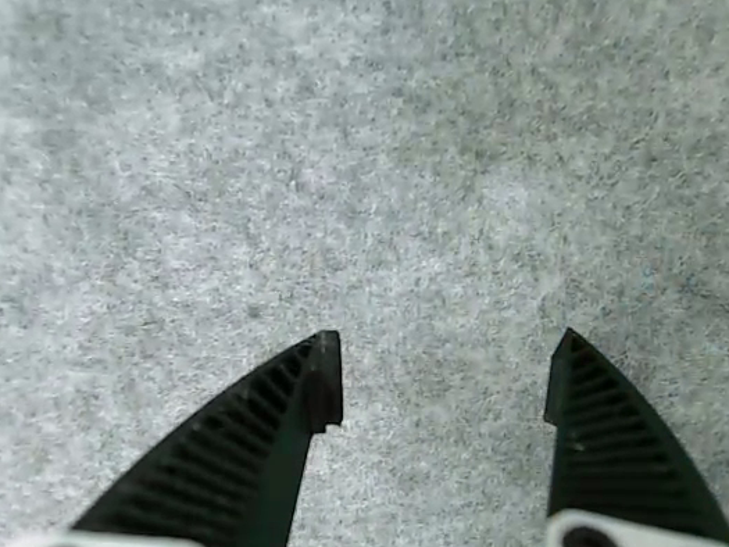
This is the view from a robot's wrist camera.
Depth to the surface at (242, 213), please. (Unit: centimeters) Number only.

16.5

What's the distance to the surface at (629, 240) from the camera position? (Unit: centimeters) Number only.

16.8

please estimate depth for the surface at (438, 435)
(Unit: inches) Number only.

7.6

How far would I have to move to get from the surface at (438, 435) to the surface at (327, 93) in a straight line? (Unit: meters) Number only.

0.106

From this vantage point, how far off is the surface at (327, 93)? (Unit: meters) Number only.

0.153

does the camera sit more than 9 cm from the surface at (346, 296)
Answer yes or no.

yes

